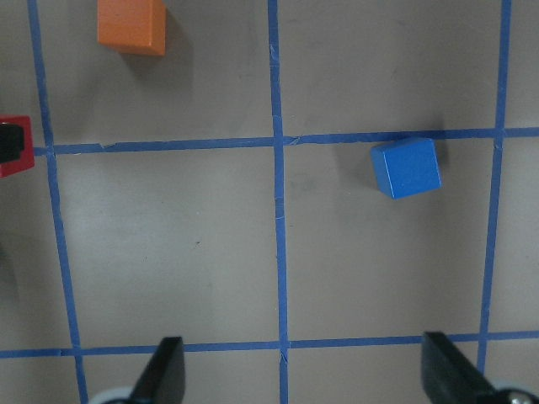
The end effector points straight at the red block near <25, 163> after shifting 240 mm left and 70 mm up.
